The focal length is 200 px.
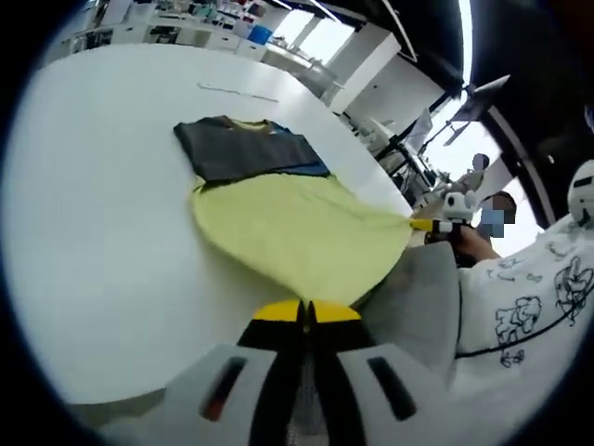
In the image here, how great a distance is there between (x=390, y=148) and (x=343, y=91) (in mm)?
3602

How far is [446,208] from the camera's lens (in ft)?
1.279

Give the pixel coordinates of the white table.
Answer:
[102, 232]

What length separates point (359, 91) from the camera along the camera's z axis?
3.865 meters

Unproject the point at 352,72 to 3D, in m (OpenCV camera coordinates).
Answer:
(1.023, -3.113, 3.257)

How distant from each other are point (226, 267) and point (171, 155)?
0.194 m

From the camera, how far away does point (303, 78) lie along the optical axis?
241.9 centimetres

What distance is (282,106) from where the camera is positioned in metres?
0.596

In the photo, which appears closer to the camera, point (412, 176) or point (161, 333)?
point (161, 333)

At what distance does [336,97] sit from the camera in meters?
3.725

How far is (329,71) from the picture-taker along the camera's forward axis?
2.339m

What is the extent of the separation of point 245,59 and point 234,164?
980mm

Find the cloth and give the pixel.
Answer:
(376,230)

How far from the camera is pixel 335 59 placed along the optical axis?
11.027 feet

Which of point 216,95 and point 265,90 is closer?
point 216,95

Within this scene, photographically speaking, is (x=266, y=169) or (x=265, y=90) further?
(x=265, y=90)

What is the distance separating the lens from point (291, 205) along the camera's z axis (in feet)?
1.025

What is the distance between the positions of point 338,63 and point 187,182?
473.5 centimetres

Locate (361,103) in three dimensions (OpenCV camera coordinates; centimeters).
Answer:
(151.5, -304.8, 440.8)
